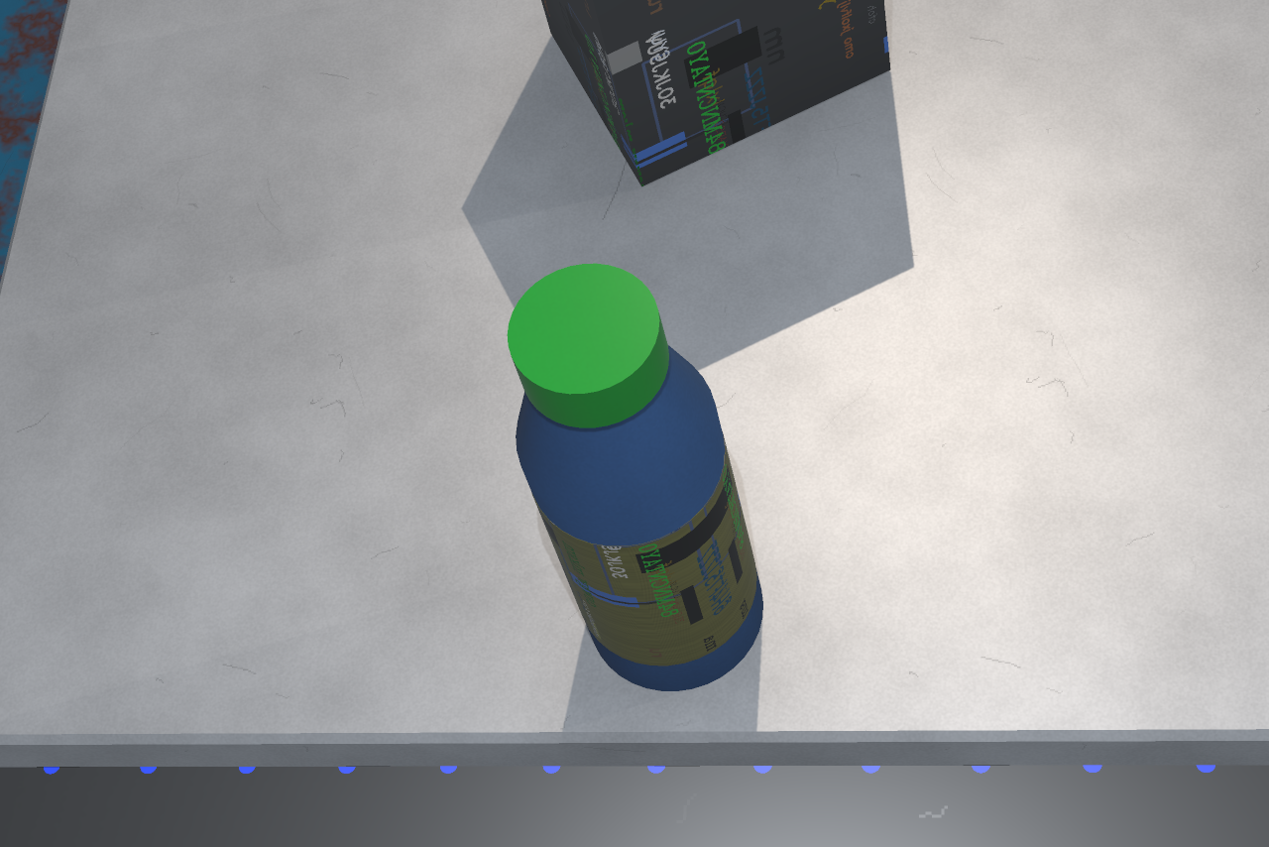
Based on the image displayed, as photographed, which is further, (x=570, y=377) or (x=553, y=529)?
(x=553, y=529)

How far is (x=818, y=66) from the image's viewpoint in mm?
603

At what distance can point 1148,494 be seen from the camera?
54.2 centimetres

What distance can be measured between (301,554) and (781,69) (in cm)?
17.9

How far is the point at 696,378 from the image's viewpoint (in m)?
0.47

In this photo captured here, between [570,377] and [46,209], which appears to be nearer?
[570,377]

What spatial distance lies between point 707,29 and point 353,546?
0.16 m

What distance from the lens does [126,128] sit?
651mm

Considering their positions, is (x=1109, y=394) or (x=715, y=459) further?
(x=1109, y=394)

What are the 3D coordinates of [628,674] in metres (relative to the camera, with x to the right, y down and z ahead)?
(-0.002, 0.059, 0.534)

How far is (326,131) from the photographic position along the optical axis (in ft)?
2.10

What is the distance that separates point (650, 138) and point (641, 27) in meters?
0.04

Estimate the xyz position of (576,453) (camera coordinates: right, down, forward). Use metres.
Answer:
(-0.012, 0.006, 0.450)

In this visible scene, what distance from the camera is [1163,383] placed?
0.56 metres

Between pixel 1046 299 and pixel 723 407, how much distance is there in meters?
0.09

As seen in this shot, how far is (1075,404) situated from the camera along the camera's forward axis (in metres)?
0.56

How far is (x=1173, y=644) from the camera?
1.711 ft

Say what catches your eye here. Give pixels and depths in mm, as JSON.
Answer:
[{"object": "bottle", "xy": [633, 480], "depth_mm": 454}]
